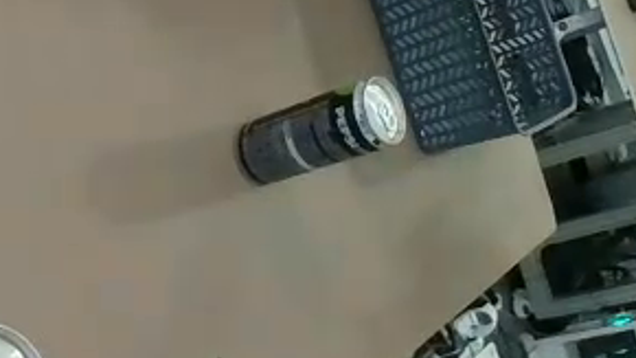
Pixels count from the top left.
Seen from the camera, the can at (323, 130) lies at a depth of 60.5 centimeters.
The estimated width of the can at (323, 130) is 5.1 centimeters.
